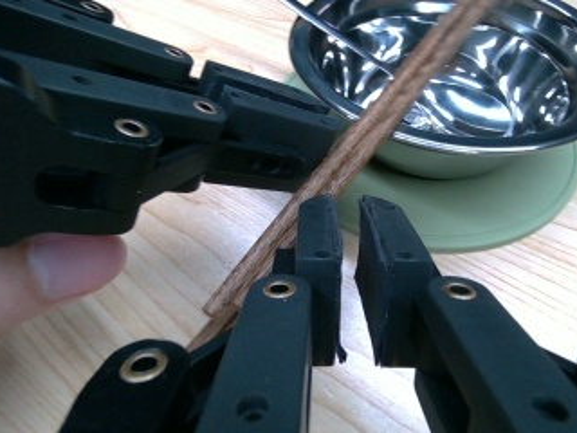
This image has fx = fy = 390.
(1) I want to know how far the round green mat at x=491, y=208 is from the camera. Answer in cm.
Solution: 16.6 cm
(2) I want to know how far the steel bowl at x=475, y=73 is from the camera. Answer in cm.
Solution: 19.6 cm
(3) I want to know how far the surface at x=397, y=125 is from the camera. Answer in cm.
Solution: 13.3 cm
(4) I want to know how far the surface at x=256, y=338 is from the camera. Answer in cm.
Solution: 6.4 cm
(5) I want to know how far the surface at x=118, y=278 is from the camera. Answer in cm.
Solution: 16.4 cm
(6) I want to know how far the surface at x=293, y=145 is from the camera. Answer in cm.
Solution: 9.7 cm
